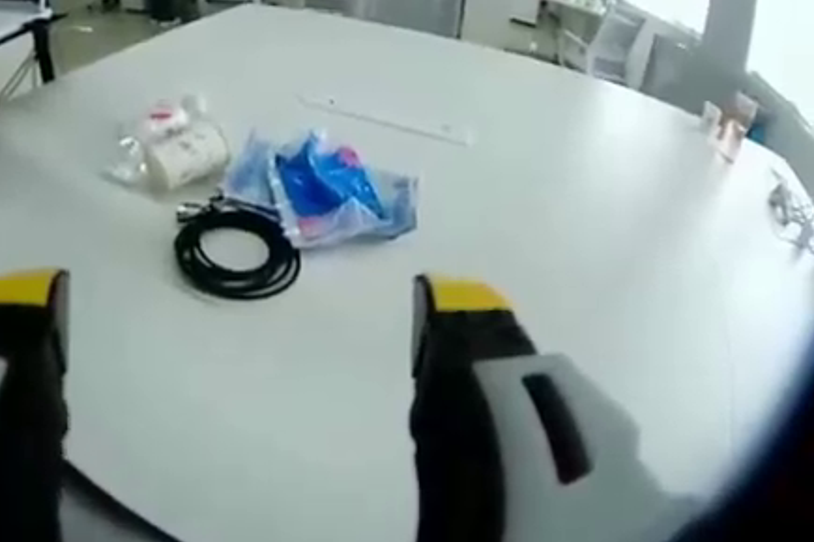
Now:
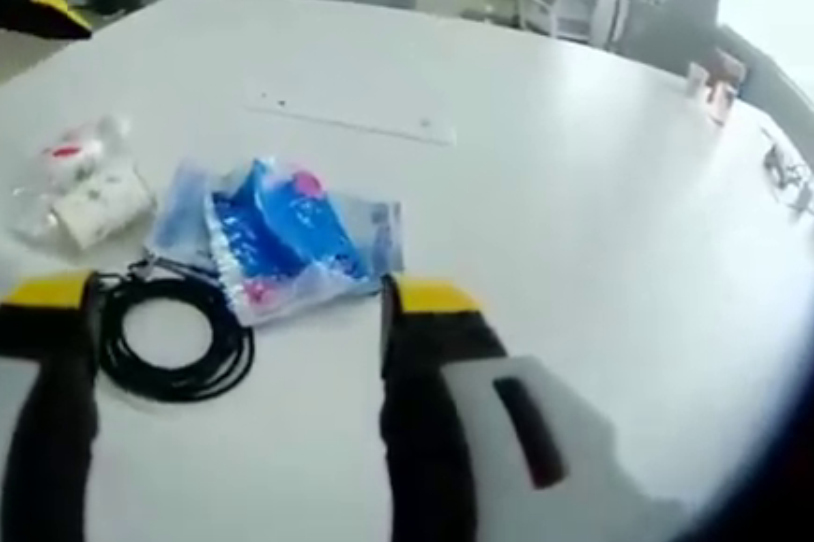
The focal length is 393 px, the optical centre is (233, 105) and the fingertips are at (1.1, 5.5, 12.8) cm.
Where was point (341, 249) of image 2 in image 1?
[371, 201]
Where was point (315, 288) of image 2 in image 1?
[350, 223]
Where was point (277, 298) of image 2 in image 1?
[321, 228]
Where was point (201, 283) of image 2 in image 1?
[262, 218]
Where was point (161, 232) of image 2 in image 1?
[233, 181]
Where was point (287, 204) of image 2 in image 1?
[332, 171]
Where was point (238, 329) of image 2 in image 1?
[289, 250]
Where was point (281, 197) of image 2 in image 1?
[328, 163]
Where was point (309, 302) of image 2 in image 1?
[345, 233]
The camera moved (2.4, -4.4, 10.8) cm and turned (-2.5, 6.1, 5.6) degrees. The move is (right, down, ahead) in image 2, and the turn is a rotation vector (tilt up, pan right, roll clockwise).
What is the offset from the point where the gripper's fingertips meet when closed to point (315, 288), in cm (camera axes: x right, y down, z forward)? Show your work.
Same point in image 1: (350, 223)
Lens distortion: too large to triangulate
Depth: about 24.5 cm
Right of the camera: about 5.6 cm
Down from the camera: about 12.6 cm
From the fingertips = (right, down, depth) - fingertips = (5.6, 12.6, 24.5) - (1.1, 5.5, 12.8) = (4.5, 7.1, 11.7) cm
If I closed now, would that point be between the fingertips? no
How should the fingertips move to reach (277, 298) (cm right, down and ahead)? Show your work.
Same point in image 1: (321, 228)
Lens distortion: too large to triangulate
Depth: about 25.0 cm
Right of the camera: about 3.1 cm
Down from the camera: about 13.5 cm
From the fingertips = (right, down, depth) - fingertips = (3.1, 13.5, 25.0) - (1.1, 5.5, 12.8) = (2.0, 8.0, 12.2) cm
If I closed now, would that point be between the fingertips? no
